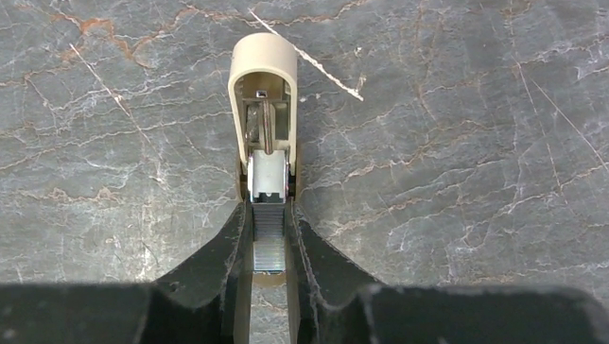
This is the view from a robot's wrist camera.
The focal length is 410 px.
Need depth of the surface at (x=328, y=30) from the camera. ~194 mm
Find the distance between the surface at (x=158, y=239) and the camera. ~190 mm
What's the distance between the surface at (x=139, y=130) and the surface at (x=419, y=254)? ~145 mm
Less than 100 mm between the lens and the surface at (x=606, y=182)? no
